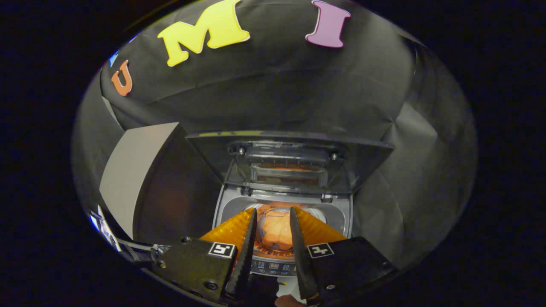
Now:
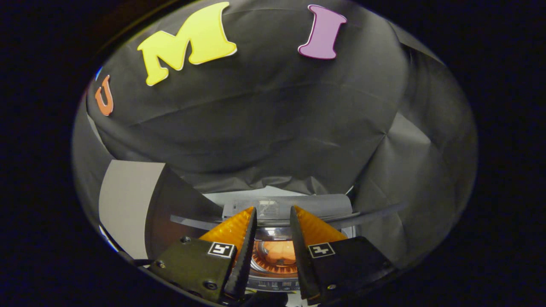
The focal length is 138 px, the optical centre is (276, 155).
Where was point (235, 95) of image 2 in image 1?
[248, 75]
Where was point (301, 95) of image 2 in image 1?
[310, 78]
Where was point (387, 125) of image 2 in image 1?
[394, 113]
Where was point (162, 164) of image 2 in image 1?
[173, 125]
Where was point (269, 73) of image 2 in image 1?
[280, 56]
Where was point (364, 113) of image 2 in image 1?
[371, 100]
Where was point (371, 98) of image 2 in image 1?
[378, 86]
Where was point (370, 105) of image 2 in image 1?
[377, 93]
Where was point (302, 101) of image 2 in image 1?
[311, 84]
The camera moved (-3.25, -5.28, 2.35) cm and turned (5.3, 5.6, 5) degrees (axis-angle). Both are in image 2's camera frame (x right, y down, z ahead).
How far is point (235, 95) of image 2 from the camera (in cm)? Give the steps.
Match in image 1: (248, 75)
Lens distortion: too large to triangulate
Depth ≈ 40.9 cm
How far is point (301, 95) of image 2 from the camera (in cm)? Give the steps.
Match in image 1: (310, 78)
Lens distortion: too large to triangulate
Depth ≈ 45.0 cm
